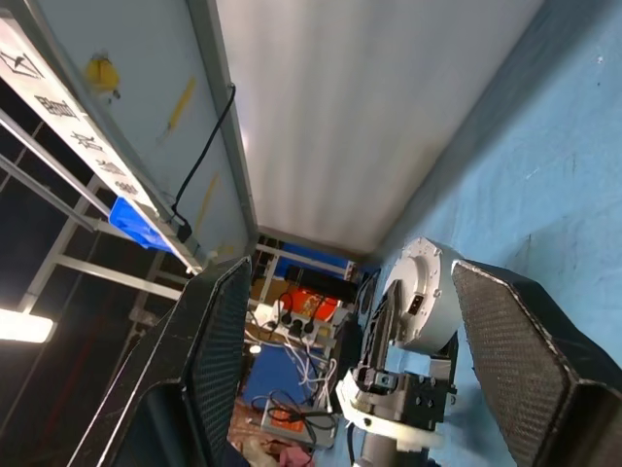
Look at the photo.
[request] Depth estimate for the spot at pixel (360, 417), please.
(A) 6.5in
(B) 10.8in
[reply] B
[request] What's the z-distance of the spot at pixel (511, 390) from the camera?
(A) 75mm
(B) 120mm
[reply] A
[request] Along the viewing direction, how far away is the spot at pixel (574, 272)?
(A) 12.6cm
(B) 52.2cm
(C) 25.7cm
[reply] C
